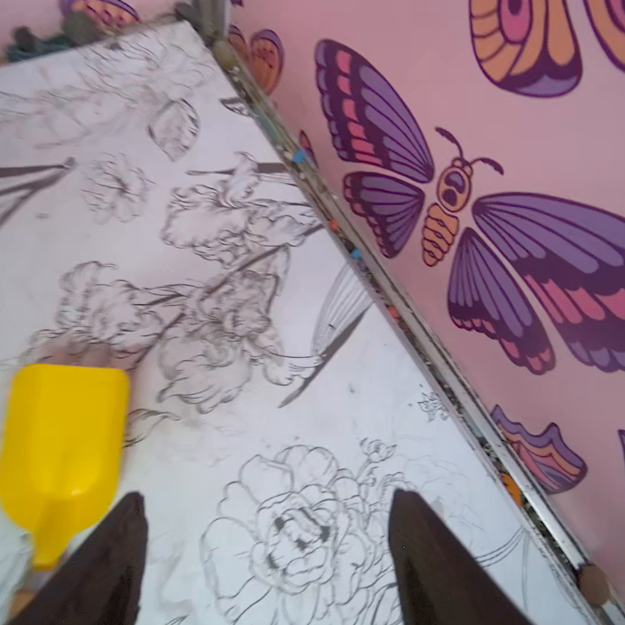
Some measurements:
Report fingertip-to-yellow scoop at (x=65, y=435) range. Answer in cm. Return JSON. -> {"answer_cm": 18.8}
